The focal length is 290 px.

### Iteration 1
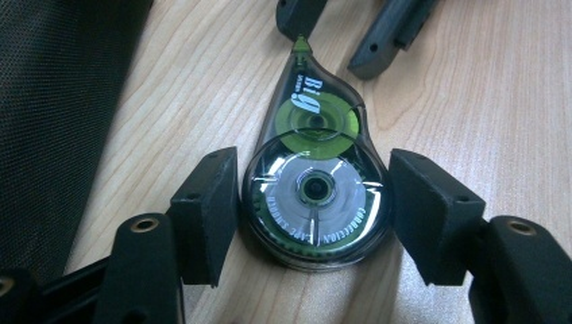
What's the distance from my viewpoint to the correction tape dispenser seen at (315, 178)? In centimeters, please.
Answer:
8.7 cm

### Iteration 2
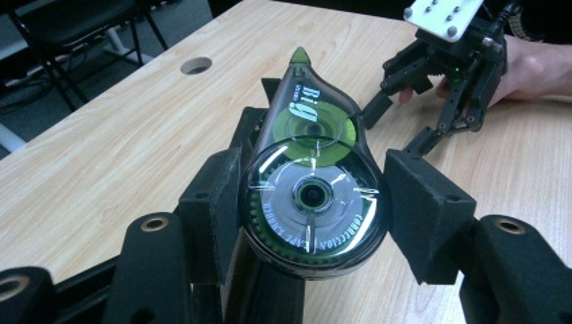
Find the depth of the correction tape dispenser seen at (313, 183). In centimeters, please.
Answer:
8.8 cm
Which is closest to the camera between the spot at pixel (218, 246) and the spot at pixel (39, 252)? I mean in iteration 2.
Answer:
the spot at pixel (218, 246)
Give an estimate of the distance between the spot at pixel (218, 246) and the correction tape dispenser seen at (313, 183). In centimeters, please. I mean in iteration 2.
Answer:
3.2 cm
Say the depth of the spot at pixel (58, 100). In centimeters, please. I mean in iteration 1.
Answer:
9.1 cm
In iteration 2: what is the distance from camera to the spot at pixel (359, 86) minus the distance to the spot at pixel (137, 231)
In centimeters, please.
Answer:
31.6 cm
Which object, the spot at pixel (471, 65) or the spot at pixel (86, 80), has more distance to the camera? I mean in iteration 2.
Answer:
the spot at pixel (86, 80)
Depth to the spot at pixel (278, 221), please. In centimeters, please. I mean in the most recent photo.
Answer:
8.5 cm
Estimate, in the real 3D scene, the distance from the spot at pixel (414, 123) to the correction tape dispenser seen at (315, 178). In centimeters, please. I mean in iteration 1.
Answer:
6.3 cm
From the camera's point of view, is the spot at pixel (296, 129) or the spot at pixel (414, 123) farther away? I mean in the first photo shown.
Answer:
the spot at pixel (414, 123)
